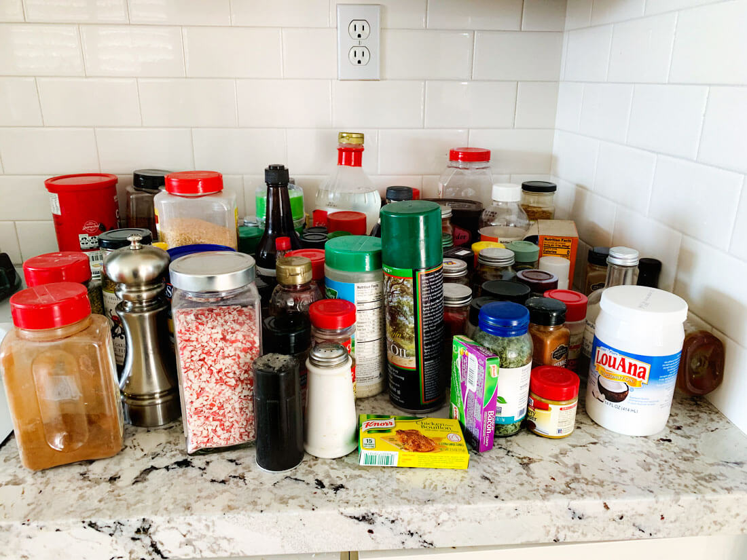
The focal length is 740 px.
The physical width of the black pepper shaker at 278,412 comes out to 5 cm.
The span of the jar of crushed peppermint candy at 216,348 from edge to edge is 8 cm.
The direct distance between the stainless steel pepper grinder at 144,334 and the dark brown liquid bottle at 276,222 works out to 28 cm.
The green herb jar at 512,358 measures 6 cm across.
